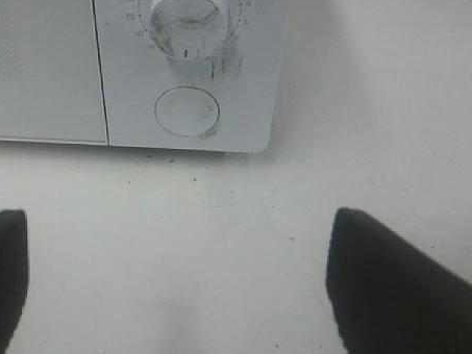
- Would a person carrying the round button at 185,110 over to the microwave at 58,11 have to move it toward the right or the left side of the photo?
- Left.
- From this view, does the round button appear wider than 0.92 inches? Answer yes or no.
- Yes.
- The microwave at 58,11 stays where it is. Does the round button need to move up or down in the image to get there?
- Up.
